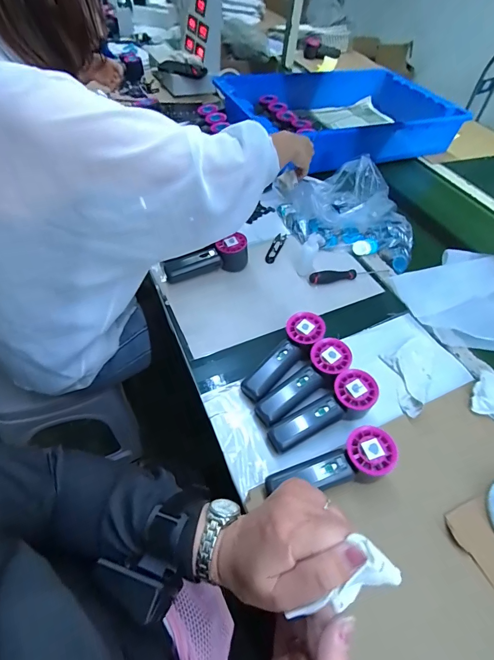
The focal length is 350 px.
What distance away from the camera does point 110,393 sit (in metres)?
0.832

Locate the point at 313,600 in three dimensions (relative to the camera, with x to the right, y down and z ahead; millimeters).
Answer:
(44, 178, 230)

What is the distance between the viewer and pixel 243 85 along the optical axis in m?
0.984

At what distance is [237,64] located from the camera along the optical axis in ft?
4.308

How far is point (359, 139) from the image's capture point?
2.931 ft

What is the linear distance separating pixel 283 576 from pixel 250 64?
1.567 m

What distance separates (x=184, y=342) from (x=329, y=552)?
1.249ft

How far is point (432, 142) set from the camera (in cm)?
101.9

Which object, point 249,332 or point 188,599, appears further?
point 249,332

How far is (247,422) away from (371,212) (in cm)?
52.7

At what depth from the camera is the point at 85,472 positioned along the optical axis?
0.335 m

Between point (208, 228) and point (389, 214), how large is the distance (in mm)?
443

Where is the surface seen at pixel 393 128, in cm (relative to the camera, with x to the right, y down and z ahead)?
(38.3, -52.5, 90.9)

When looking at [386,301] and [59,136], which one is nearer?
[59,136]

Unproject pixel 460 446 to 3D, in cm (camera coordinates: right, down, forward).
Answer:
(29.8, 16.2, 48.6)

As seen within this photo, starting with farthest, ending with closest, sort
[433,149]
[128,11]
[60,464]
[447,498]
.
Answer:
1. [128,11]
2. [433,149]
3. [447,498]
4. [60,464]

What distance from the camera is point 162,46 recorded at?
1590 mm

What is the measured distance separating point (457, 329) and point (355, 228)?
28.0 centimetres

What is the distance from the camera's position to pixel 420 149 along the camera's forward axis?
1.018m

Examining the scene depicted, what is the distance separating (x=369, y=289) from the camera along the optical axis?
0.658m

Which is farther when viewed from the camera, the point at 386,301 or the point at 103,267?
the point at 386,301

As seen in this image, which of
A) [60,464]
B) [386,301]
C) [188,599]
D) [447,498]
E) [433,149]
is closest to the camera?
[60,464]

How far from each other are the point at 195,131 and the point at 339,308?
364 millimetres
